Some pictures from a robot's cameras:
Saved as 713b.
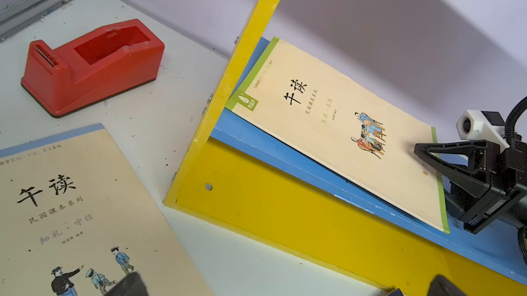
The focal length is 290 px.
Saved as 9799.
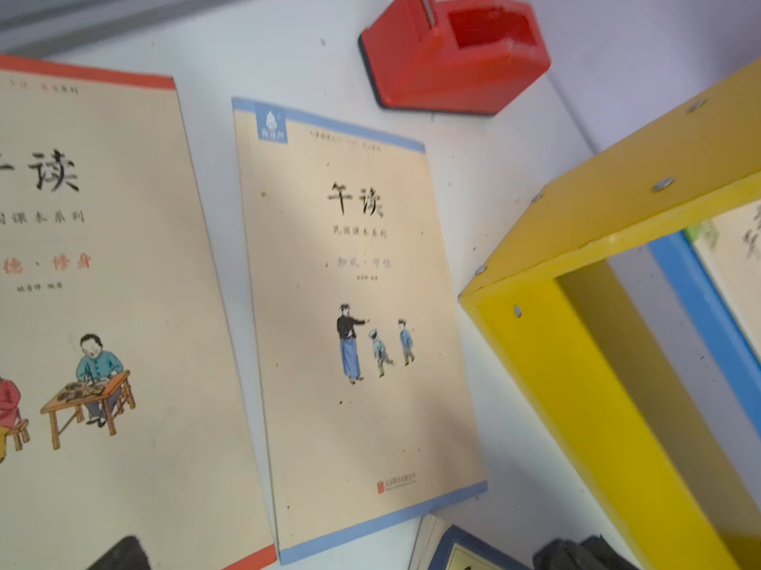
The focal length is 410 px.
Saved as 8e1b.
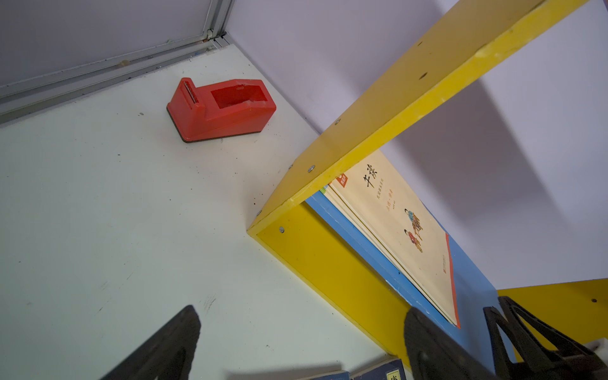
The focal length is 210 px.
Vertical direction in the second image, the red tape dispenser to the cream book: down.
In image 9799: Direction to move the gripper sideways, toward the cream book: right.
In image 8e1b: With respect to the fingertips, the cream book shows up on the right side of the frame.
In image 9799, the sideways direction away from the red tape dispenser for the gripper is left.
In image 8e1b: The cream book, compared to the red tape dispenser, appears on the right side in the image.
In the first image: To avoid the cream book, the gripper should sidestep right.
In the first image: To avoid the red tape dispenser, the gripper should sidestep right.
